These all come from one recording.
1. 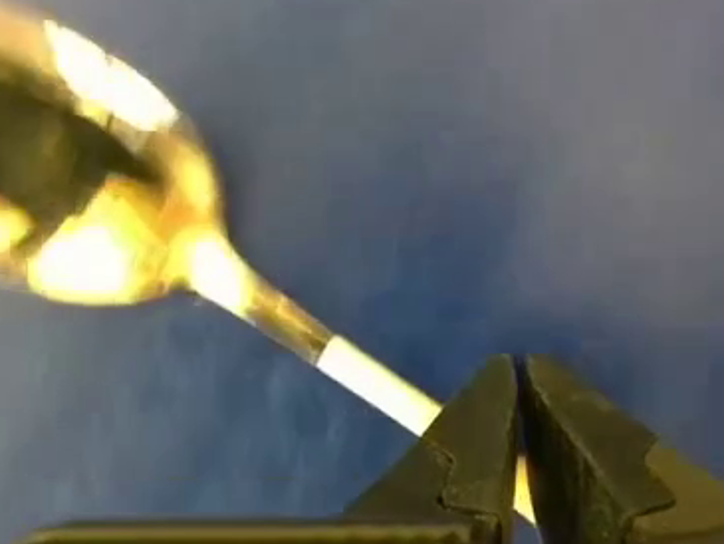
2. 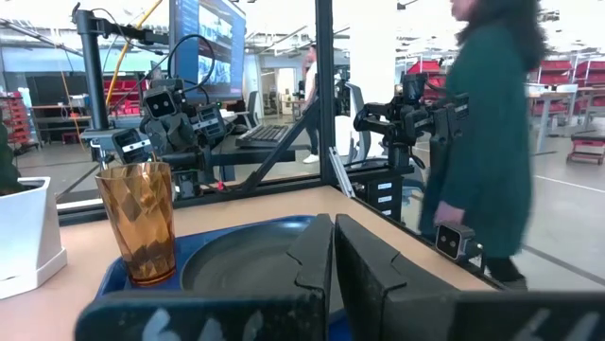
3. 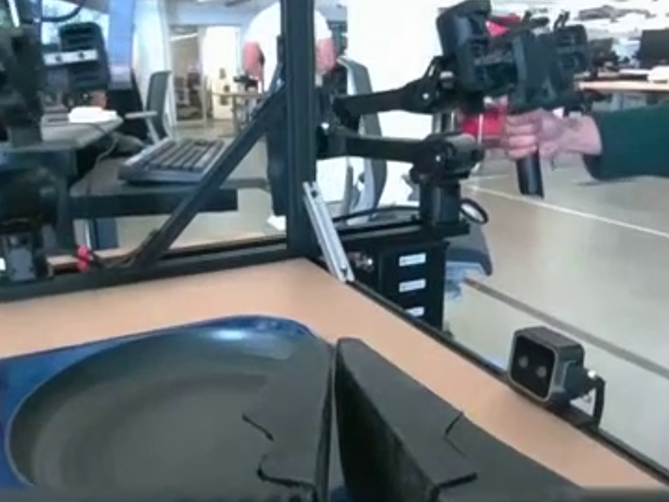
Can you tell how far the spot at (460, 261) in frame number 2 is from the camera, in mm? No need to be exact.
Roughly 462 millimeters
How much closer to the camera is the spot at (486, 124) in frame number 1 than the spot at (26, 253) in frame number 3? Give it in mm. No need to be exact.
671 millimeters
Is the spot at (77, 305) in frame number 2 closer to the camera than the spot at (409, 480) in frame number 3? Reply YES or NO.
NO
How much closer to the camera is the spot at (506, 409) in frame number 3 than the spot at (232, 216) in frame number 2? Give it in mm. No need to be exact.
269 millimeters
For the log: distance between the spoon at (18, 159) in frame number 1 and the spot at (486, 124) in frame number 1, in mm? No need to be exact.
Roughly 77 millimeters
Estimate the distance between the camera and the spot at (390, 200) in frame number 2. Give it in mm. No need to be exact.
Roughly 1081 millimeters
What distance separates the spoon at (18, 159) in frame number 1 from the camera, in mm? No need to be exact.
Roughly 113 millimeters
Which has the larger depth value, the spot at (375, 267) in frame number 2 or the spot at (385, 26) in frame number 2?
The spot at (385, 26) in frame number 2
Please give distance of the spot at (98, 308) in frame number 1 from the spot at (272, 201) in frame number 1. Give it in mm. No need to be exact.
Roughly 36 millimeters
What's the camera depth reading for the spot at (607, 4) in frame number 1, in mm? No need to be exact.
Roughly 104 millimeters
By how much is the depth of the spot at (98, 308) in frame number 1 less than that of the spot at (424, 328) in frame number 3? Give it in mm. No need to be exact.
548 millimeters
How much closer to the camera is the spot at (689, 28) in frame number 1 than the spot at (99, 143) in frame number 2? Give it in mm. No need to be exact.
1092 millimeters
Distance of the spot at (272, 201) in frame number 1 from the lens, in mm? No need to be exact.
Roughly 114 millimeters
